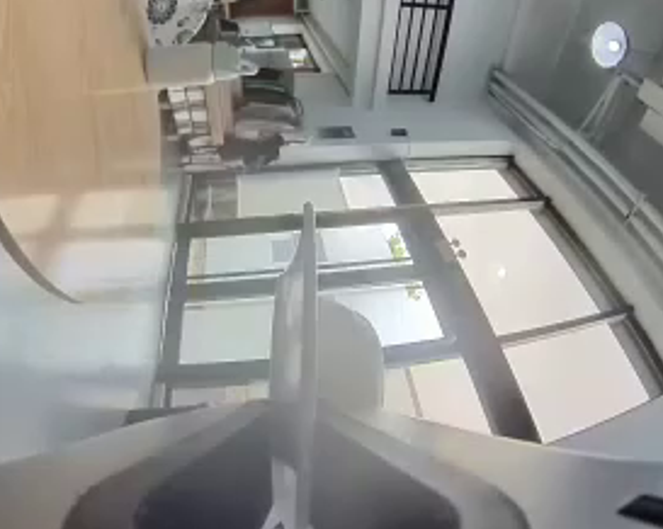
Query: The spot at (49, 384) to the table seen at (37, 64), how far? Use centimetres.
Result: 162.3 centimetres
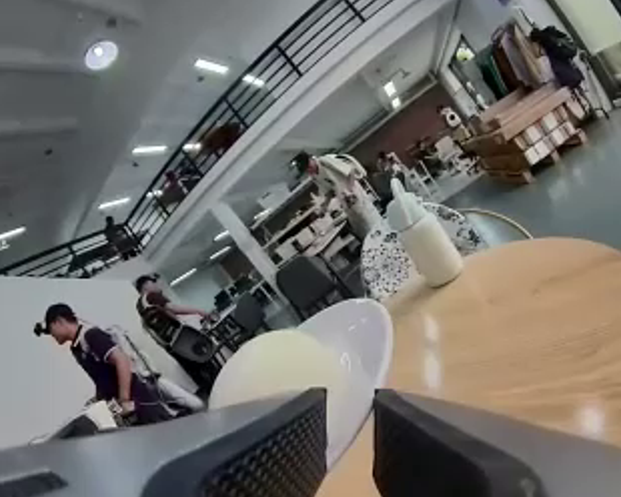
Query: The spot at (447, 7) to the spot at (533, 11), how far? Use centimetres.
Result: 190.4 centimetres
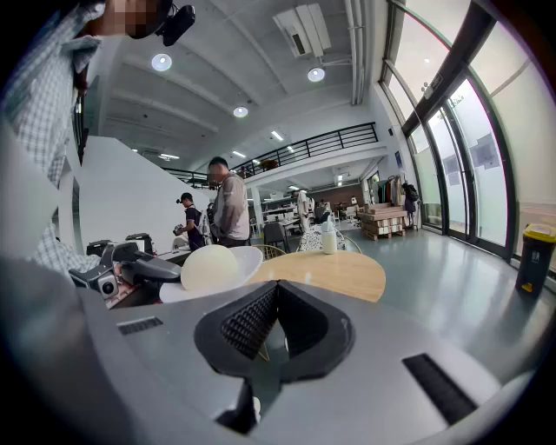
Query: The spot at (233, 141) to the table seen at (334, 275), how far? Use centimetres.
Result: 604.7 centimetres
